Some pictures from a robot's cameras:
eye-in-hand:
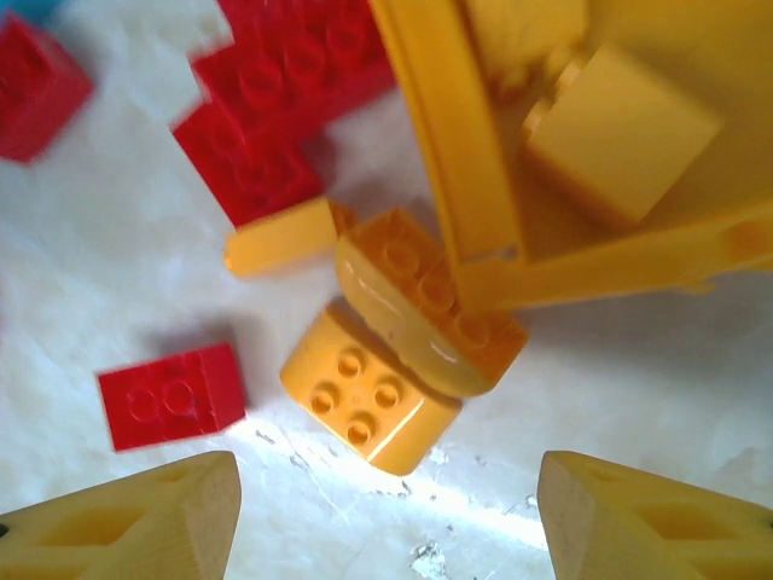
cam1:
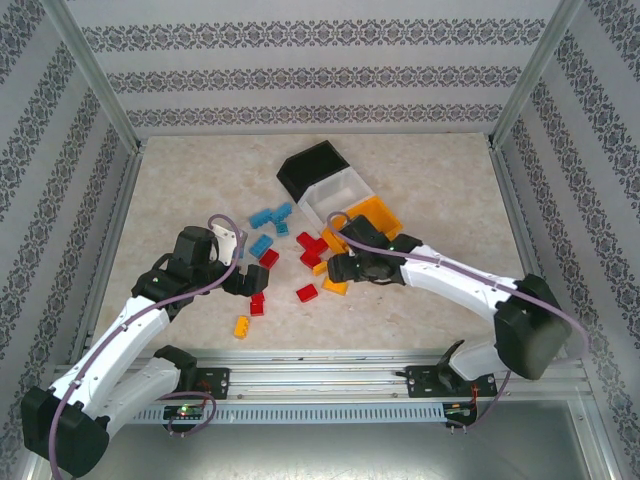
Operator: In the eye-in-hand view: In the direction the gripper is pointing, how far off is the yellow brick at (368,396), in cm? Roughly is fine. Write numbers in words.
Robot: Six centimetres.
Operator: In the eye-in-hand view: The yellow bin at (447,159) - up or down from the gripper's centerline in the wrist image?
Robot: Up.
